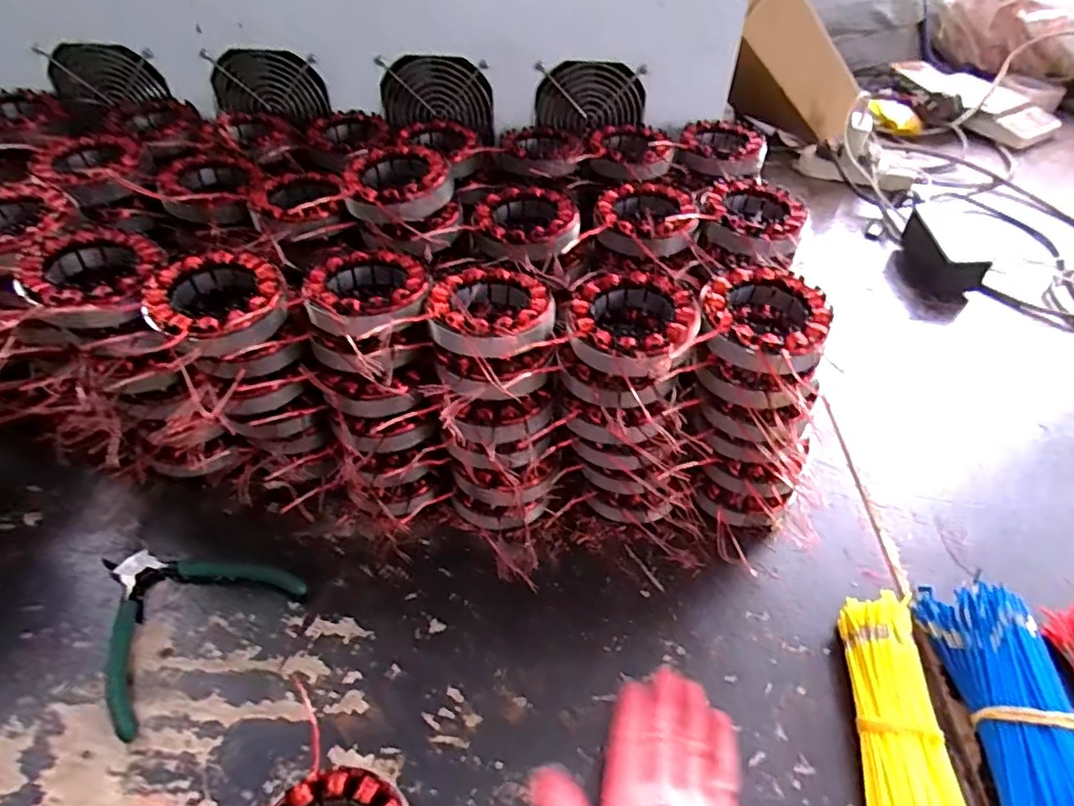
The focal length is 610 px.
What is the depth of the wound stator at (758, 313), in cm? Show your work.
Edge pixels: (701, 313), (832, 313)
True size ≈ 9.0 cm
Size in pixels = 832 − 701 = 131 px
Distance = focal length × true size ÷ size in pixels = 610 × 9.0 ÷ 131 = 41.9 cm
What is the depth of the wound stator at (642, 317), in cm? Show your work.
Edge pixels: (570, 323), (700, 323)
True size ≈ 8.9 cm
Size in pixels = 700 − 570 = 130 px
Distance = focal length × true size ÷ size in pixels = 610 × 8.9 ÷ 130 = 41.8 cm
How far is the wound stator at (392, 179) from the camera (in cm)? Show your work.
Edge pixels: (345, 184), (454, 184)
True size ≈ 8.9 cm
Size in pixels = 454 − 345 = 109 px
Distance = focal length × true size ÷ size in pixels = 610 × 8.9 ÷ 109 = 49.8 cm
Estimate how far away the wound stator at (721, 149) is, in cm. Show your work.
Edge pixels: (678, 147), (767, 147)
True size ≈ 9.3 cm
Size in pixels = 767 − 678 = 89 px
Distance = focal length × true size ÷ size in pixels = 610 × 9.3 ÷ 89 = 63.7 cm
